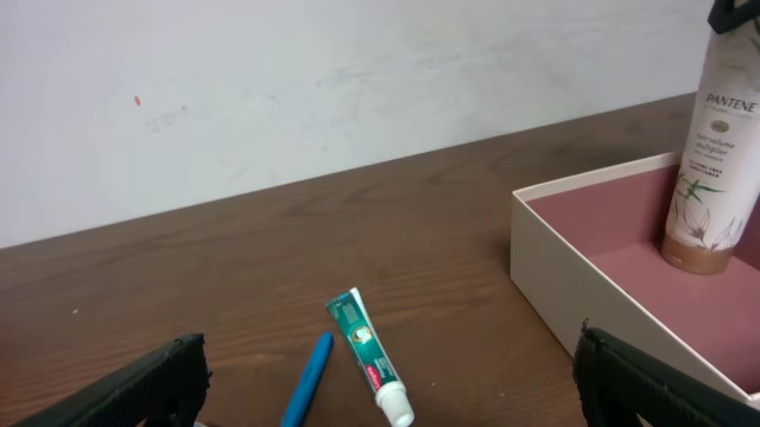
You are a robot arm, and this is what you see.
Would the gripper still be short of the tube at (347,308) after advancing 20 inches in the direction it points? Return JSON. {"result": false}
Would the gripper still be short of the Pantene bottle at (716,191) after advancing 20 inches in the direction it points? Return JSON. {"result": false}
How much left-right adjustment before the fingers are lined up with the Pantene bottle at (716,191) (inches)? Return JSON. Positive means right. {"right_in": 9.7}
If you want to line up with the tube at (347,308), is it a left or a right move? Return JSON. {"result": "left"}
